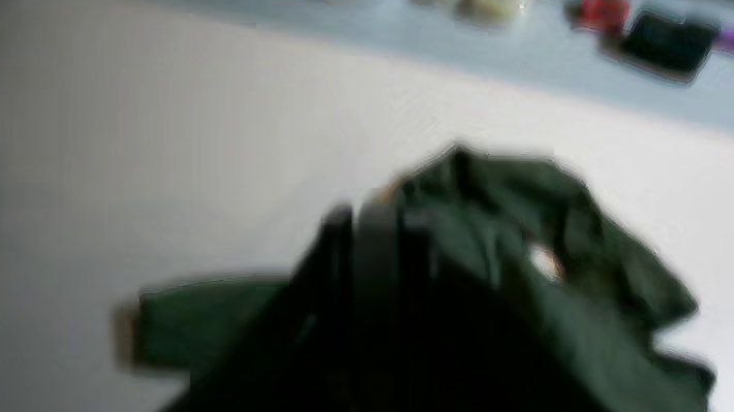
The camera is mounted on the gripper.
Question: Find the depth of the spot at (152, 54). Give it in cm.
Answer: 47.5 cm

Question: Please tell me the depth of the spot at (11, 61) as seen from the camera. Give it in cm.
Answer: 45.7 cm

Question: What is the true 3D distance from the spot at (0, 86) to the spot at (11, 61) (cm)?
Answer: 2.9 cm

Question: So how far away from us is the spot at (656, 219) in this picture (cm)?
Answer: 41.1 cm

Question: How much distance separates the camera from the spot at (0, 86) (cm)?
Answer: 43.9 cm

